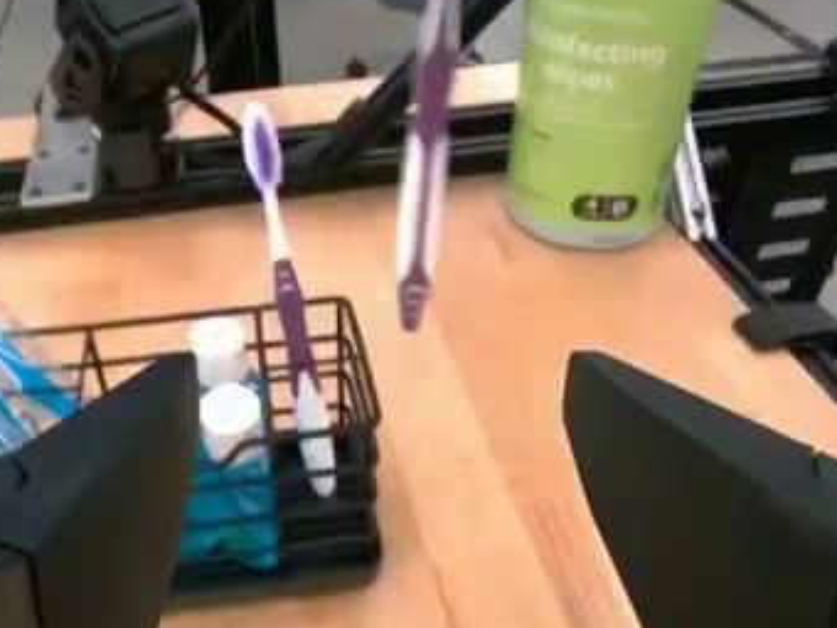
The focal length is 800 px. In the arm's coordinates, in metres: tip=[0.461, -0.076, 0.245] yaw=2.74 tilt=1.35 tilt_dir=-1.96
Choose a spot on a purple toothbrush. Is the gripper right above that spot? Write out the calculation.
Purple toothbrush: pixel (281, 281)
Where the gripper would land: below the image
Offset right in the image ≈ -0.026 m
Offset up in the image ≈ 0.184 m
Image right, in the arm's axes = (cos(yaw), sin(yaw)) = (cos(2.74), sin(2.74)) = (-0.920, 0.391)
Image up, in the arm's axes = (-sin(yaw), cos(yaw)) = (-0.391, -0.920)
Move = offset right · image right + offset up · image up = -0.026 · (-0.920, 0.391) + 0.184 · (-0.391, -0.920) = (-0.048, -0.179) m
Goal = tip + move = (0.461, -0.076) + (-0.048, -0.179) = (0.413, -0.255) m
Length of the move = √((-0.048)² + (-0.179)²) = 0.185 m
Lined up (within 0.02 m)? 0.185 ≥ 0.02, so no
